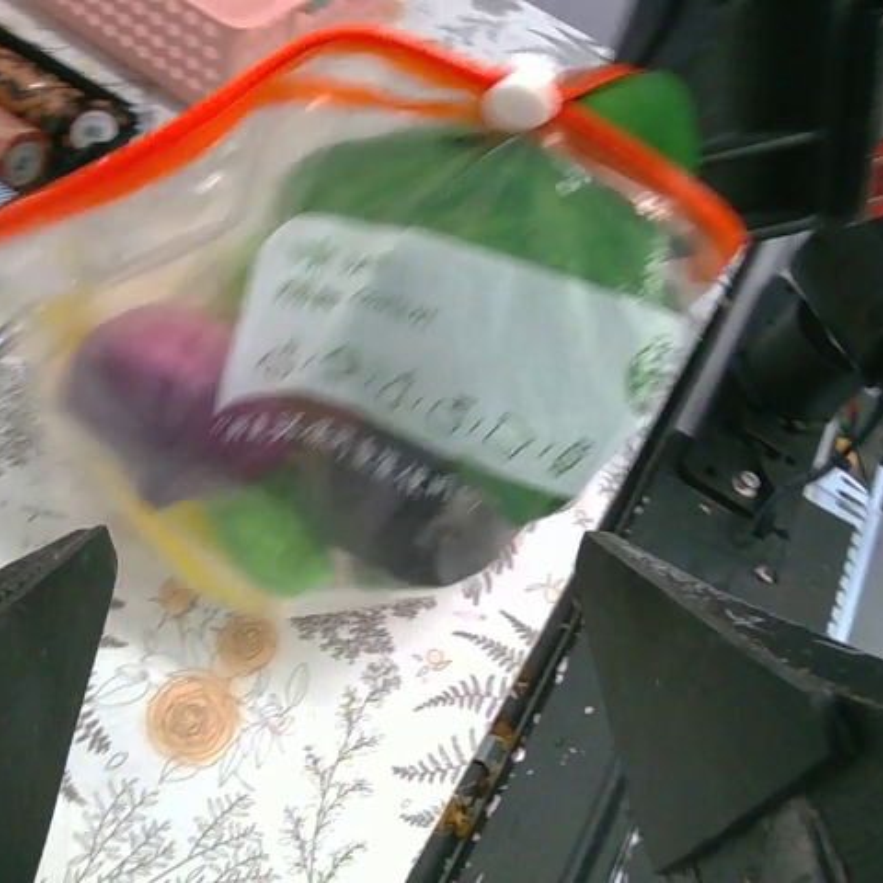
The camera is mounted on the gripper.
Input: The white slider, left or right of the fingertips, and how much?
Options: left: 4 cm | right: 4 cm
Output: right: 4 cm
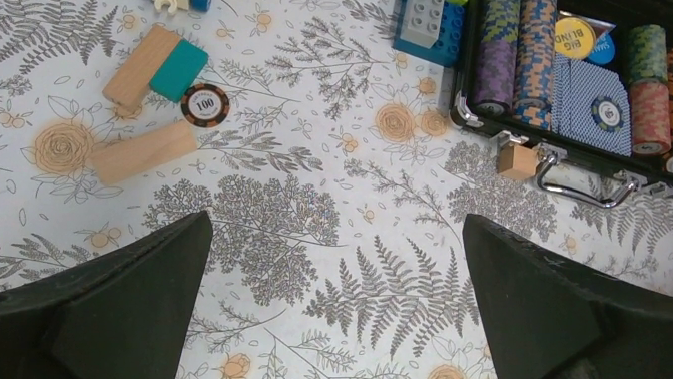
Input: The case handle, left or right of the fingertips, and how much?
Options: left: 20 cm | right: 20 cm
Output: right: 20 cm
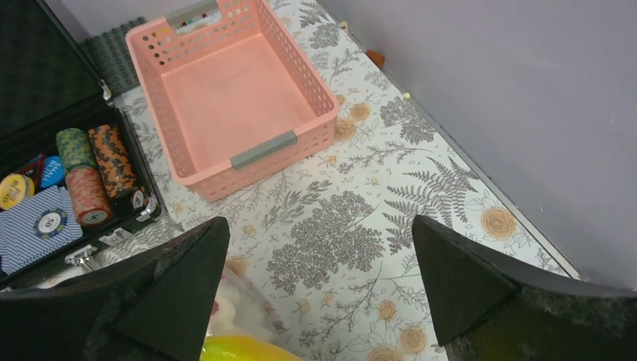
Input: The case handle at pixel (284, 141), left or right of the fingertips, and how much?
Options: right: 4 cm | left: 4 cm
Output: left: 4 cm
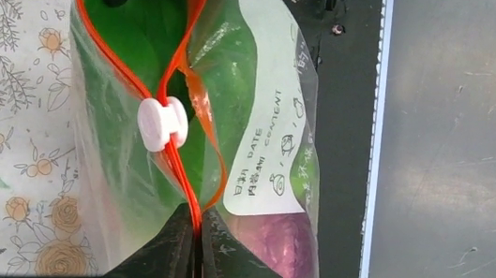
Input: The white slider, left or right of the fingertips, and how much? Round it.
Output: Left: 1 cm
